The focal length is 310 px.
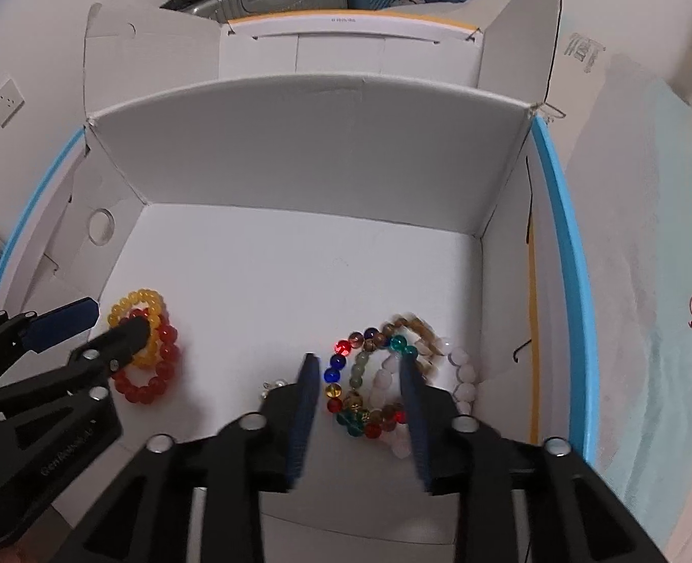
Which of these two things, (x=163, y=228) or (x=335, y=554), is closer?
(x=335, y=554)

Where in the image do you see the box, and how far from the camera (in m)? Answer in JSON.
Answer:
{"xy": [304, 149], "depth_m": 0.191}

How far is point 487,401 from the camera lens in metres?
0.151

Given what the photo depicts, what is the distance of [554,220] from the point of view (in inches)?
4.00

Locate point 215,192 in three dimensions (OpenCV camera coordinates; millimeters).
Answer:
(-112, -76, 245)

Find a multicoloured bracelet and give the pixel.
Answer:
[333, 376]

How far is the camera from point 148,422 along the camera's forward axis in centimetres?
18.1

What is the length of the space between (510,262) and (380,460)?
0.449ft

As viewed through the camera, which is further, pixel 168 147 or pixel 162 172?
pixel 162 172

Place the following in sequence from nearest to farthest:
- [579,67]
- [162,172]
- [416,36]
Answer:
[162,172], [416,36], [579,67]

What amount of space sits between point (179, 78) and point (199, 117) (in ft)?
0.620

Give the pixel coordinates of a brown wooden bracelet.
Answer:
(416, 327)

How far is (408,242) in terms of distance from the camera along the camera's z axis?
230 mm

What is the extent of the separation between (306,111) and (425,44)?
0.819 ft

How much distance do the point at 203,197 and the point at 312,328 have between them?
15.7cm

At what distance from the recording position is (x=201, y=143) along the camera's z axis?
19.6 cm

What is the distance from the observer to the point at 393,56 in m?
0.304

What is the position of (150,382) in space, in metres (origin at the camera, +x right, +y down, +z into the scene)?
(-0.141, 0.071, 0.185)

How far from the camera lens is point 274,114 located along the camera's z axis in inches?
6.66

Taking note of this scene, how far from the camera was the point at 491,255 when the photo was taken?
0.195 meters
